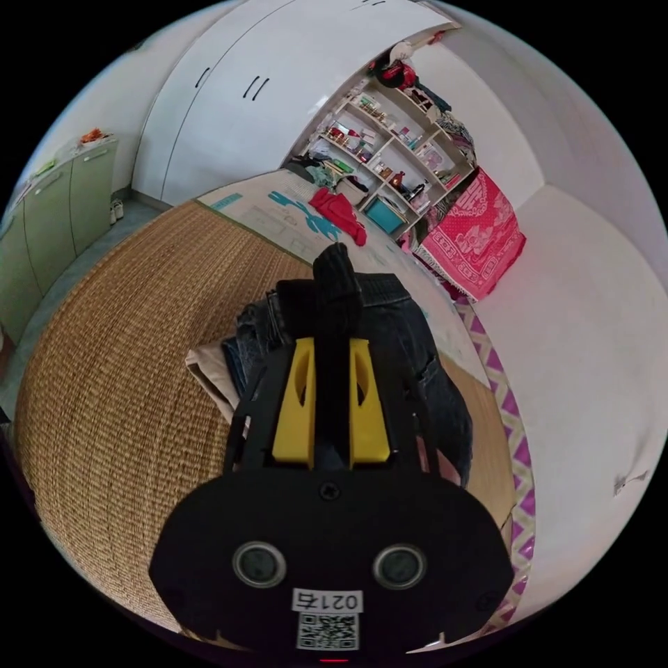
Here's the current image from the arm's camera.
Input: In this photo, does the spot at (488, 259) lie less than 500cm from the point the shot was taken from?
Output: Yes.
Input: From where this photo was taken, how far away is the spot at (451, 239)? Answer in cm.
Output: Roughly 206.0cm.
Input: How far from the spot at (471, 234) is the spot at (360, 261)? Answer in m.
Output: Roughly 1.873m.
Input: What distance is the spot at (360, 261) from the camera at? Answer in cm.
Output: Roughly 130.8cm.
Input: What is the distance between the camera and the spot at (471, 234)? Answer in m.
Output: Roughly 1.972m.
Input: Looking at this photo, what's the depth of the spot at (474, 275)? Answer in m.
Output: Roughly 2.304m.
